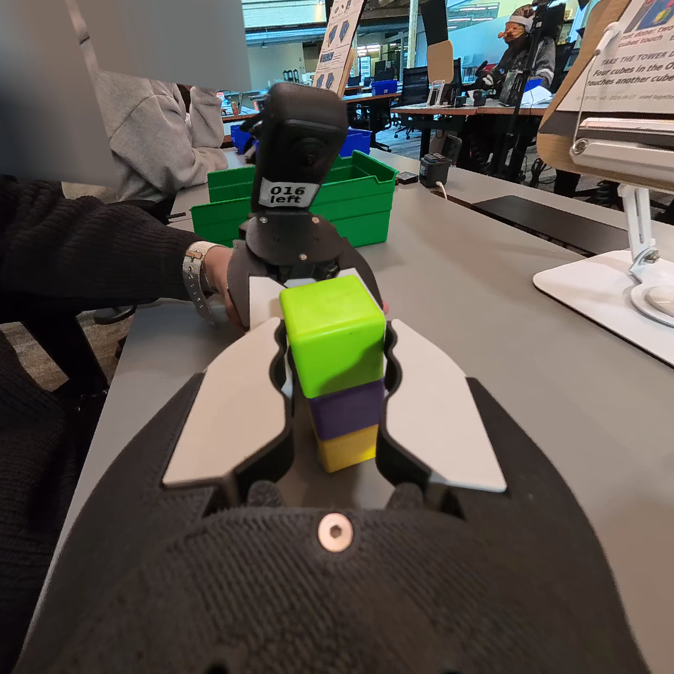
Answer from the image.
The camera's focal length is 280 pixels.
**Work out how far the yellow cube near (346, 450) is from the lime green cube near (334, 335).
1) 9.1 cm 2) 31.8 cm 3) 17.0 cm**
1)

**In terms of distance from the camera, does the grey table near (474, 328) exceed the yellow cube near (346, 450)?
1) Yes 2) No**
1)

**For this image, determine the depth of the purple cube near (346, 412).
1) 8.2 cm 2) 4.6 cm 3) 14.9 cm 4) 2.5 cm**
3)

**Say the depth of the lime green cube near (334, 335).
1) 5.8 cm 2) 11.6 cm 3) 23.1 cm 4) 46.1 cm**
2)

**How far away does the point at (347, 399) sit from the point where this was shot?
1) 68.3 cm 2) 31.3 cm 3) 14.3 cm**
3)

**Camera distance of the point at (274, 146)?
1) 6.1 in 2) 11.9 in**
1)

